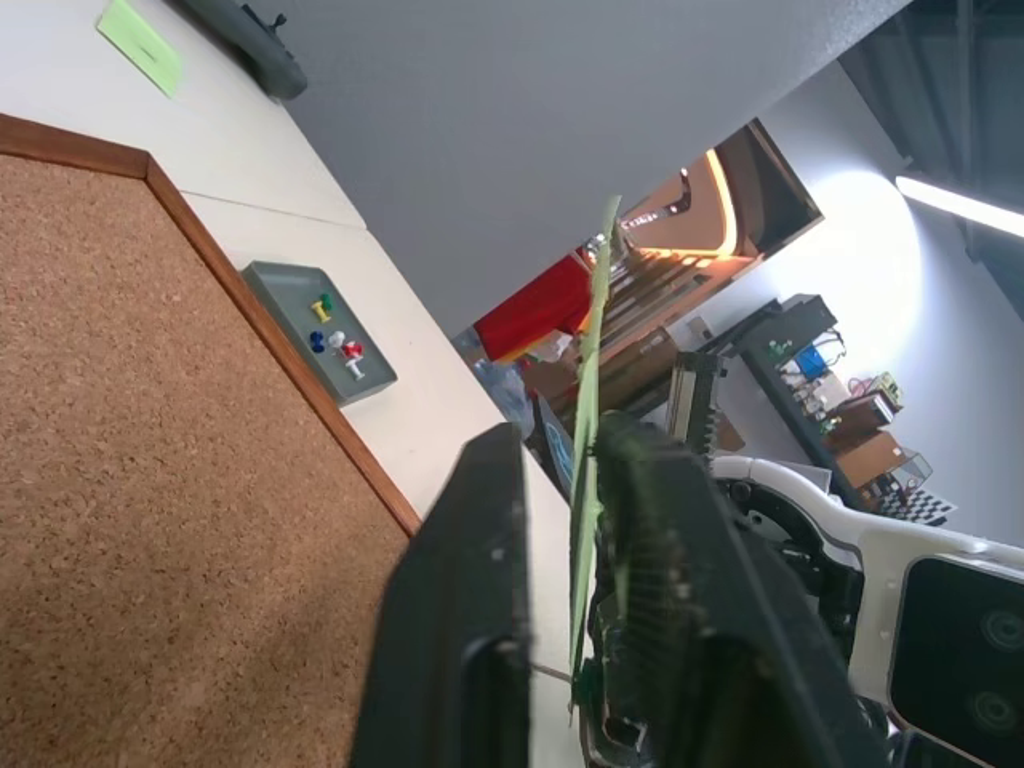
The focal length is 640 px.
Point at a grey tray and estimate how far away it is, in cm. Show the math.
Position in the image: (293, 311)
Endpoints: (273, 262), (372, 392)
Apparent size = √((372 - 273)² + (392 - 262)²) = 163 px
Actual size ≈ 9.4 cm
Distance from the camera = focal length · actual size / apparent size = 640 · 9.4 / 163 = 36.9 cm
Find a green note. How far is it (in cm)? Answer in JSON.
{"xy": [119, 24], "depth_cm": 40.1}
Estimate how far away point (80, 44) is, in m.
0.34
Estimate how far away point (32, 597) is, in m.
0.14
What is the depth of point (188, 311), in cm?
25.5
